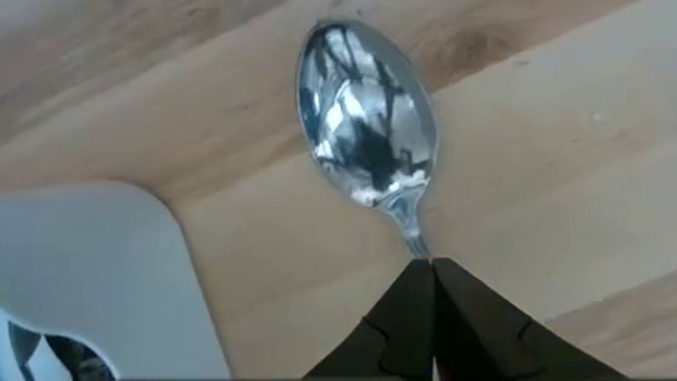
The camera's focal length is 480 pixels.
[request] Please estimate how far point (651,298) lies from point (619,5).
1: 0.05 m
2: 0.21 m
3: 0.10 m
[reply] 3
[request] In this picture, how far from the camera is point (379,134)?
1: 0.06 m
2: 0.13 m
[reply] 2
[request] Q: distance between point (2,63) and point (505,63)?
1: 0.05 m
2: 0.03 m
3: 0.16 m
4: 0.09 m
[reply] 3
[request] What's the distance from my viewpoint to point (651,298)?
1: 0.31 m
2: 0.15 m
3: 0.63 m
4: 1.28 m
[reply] 2
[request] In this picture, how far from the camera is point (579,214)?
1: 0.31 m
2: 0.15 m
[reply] 2
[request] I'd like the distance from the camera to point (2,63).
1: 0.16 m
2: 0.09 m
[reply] 1
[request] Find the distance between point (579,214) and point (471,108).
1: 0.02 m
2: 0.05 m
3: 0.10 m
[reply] 2
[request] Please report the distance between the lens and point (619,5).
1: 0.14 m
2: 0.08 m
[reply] 1
